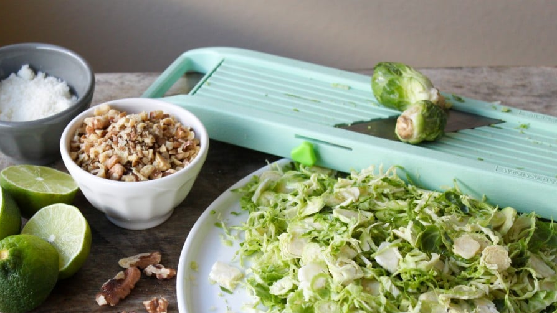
> Width across the white ribbed bowl, please. Reply in plain English.
The breadth of the white ribbed bowl is about 3.5 in.
> How wide does the whole brussels sprout seen at (402, 86) measure? Reply in plain English.
The span of the whole brussels sprout seen at (402, 86) from edge to edge is 1.3 in.
> Depth of the lime wedge seen at (37, 186) from the viewer? Reply in plain English.
The camera depth at the lime wedge seen at (37, 186) is 24.1 in.
> Before I go further, how long is the whole brussels sprout seen at (402, 86)? Reply in plain English.
The longest measurement of the whole brussels sprout seen at (402, 86) is around 2.1 in.
> How long is the walnut half seen at (118, 287) in actual size? Reply in plain English.
Physically, the walnut half seen at (118, 287) is about 1.3 in in length.
